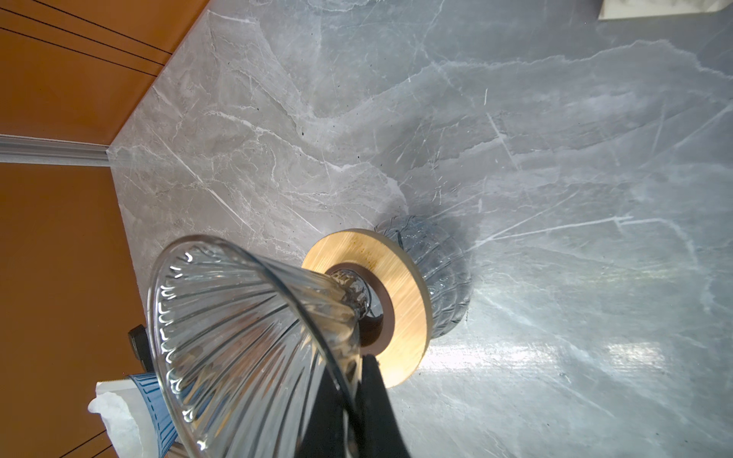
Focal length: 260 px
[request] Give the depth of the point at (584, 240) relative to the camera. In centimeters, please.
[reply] 18.9 cm.
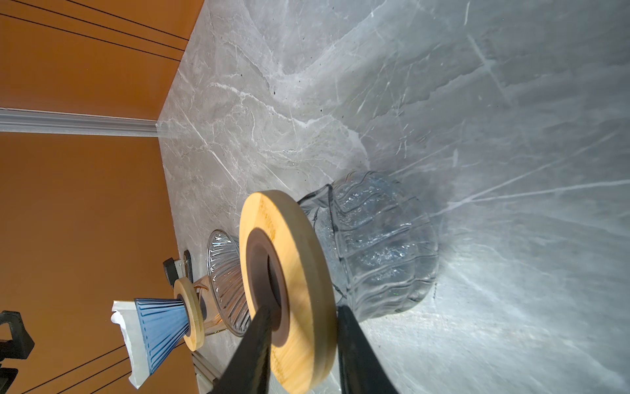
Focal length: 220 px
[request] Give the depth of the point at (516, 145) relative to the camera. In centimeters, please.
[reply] 12.9 cm.
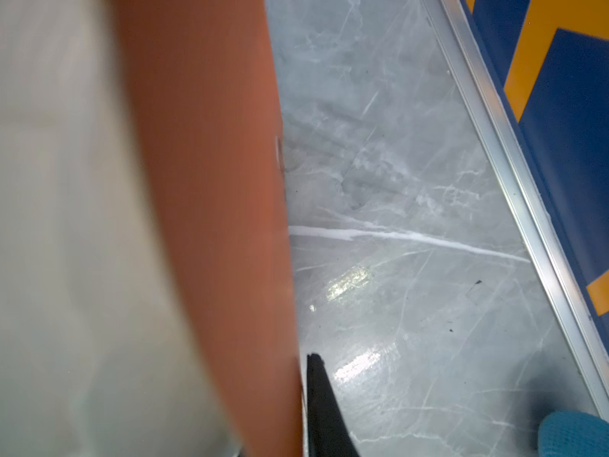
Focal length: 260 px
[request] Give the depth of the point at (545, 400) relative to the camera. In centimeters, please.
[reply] 16.6 cm.
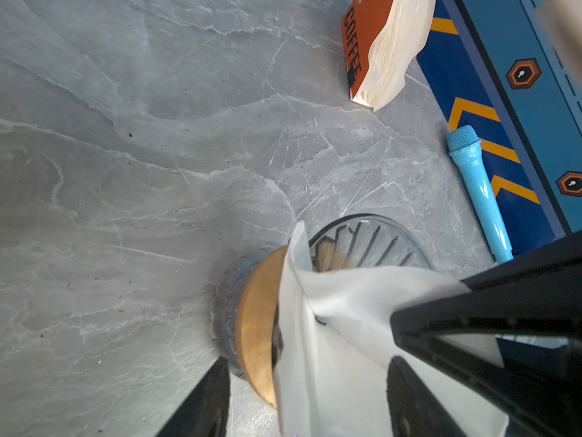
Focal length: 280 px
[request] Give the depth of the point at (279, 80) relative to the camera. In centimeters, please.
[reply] 33.4 cm.
